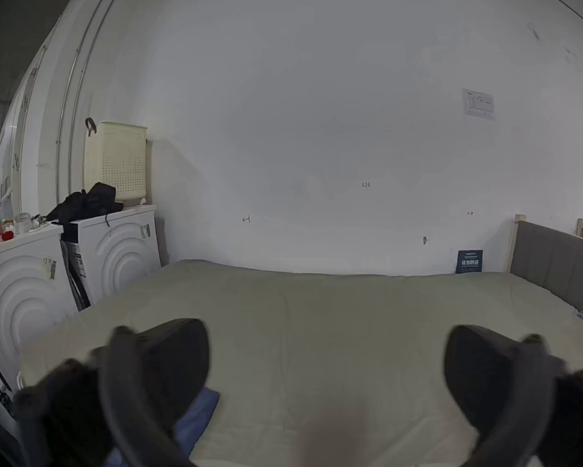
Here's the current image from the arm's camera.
Q1. Of the point at (470,265) and the point at (159,88), which lies nearer to the camera?
A1. the point at (470,265)

Q2. How far away does the point at (241,116) sit from the point where this was shot in inches?
A2. 44.7 inches

Q3. Can you measure the point at (407,264) to the point at (241,116) in inches?
A3. 47.8 inches

Q4. Estimate how far the point at (352,214) lies from the point at (430,105) in the physical scene. Report lengths in inches.
A4. 28.8 inches

Q5. Estimate the distance from the camera to the point at (407,264). Report lengths in inches.
A5. 43.6 inches

Q6. How much distance separates the camera from the point at (352,214) in inches?
A6. 44.1 inches

